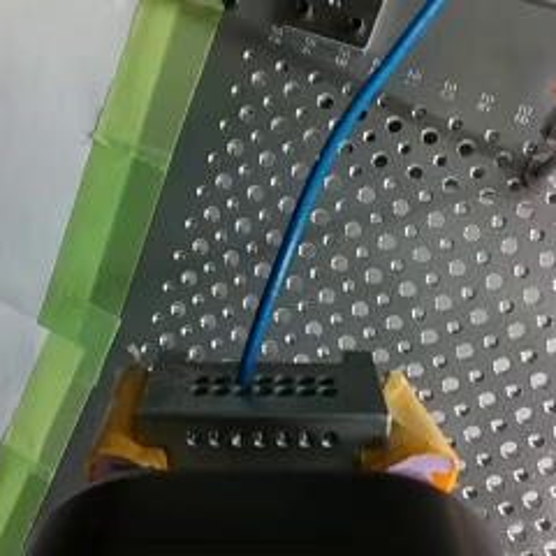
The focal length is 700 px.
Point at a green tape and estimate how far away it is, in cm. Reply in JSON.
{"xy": [172, 28], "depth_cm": 40.4}
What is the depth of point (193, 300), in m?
0.41
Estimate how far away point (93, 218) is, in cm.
42.3
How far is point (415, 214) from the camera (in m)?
0.38
